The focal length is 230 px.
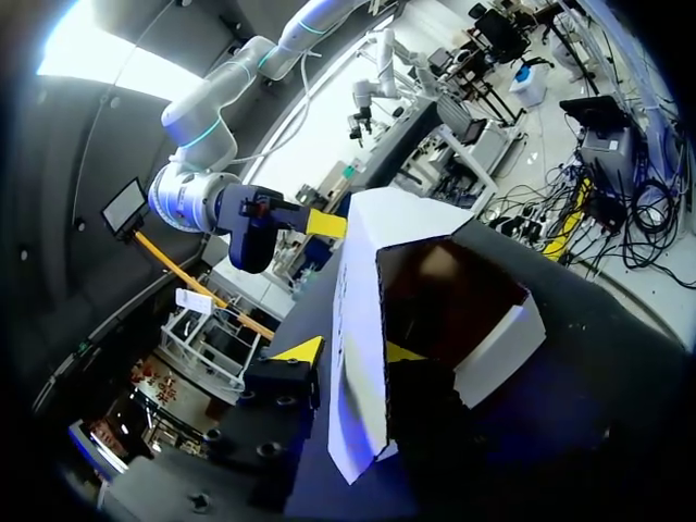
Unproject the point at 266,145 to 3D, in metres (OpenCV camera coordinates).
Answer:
(-1.669, -2.226, 4.048)

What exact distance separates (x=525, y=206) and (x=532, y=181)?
0.23 m

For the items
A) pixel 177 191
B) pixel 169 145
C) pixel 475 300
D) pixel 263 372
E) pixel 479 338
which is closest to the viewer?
pixel 263 372

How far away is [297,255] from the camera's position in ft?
15.06

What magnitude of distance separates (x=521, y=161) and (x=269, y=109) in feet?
14.51

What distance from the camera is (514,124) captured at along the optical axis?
4.595ft

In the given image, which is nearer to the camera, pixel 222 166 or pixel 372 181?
pixel 222 166

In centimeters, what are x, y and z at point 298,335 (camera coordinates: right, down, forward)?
(-11.8, 18.4, 49.7)

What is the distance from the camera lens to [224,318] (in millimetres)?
3469

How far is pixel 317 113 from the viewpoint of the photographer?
13.352 ft

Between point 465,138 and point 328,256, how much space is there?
3515 mm

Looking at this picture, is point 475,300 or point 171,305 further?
point 171,305

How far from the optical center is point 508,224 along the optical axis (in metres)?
1.06

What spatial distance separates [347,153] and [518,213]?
12.758 feet

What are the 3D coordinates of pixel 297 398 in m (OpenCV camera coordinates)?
(-0.019, 0.053, 0.071)

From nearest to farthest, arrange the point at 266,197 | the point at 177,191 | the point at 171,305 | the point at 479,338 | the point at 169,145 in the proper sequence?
the point at 479,338 < the point at 266,197 < the point at 177,191 < the point at 169,145 < the point at 171,305

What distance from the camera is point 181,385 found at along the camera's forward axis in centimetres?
234.7

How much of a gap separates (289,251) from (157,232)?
2.73 metres

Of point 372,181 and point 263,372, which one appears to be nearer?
point 263,372

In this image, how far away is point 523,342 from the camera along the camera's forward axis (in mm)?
91

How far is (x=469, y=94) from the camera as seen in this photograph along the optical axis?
2964 millimetres

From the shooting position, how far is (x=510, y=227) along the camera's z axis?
3.400 ft

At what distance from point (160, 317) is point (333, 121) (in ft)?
16.70
